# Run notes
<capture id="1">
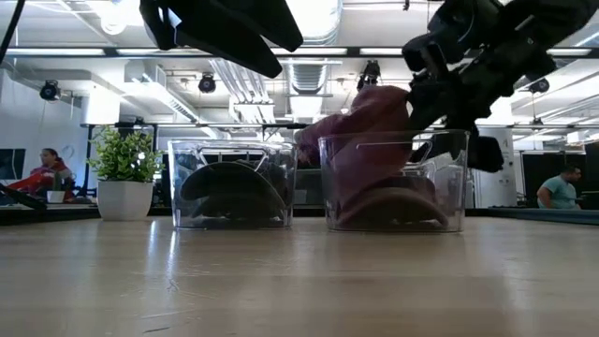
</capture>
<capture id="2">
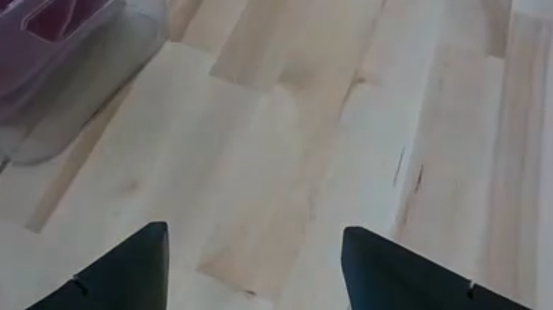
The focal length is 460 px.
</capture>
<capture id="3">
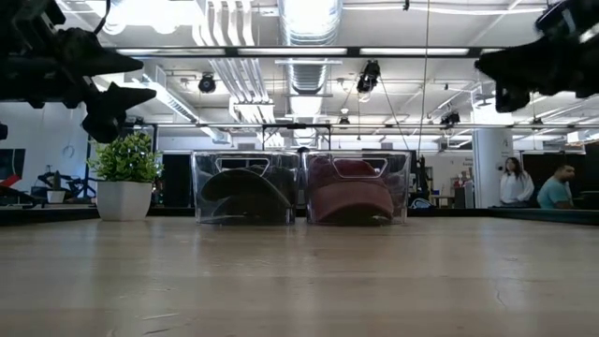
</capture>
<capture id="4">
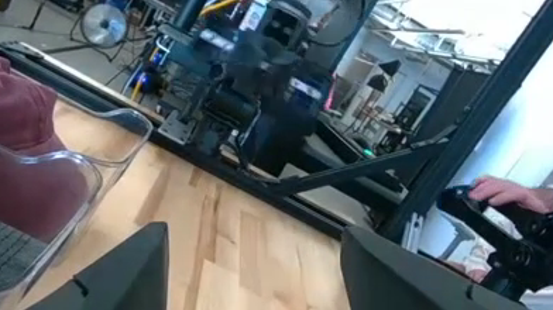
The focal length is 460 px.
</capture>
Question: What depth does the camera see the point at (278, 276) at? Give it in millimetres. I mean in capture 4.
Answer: About 435mm.

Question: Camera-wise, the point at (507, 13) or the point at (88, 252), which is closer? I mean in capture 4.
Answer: The point at (88, 252).

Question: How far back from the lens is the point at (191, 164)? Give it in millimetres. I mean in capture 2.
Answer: About 264mm.

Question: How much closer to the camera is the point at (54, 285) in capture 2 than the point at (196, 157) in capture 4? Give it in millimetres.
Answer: 336mm.

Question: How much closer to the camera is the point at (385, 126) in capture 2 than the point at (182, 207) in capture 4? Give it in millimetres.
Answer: 154mm.

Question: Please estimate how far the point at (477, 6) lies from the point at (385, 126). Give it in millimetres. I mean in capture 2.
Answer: About 132mm.

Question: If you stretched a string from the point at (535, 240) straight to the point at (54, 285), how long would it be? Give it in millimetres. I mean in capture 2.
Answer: About 253mm.

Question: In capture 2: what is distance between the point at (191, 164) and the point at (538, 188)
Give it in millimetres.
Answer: About 196mm.

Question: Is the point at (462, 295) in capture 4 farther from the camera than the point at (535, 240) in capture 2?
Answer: No.

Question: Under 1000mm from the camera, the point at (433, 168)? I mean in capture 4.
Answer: Yes.

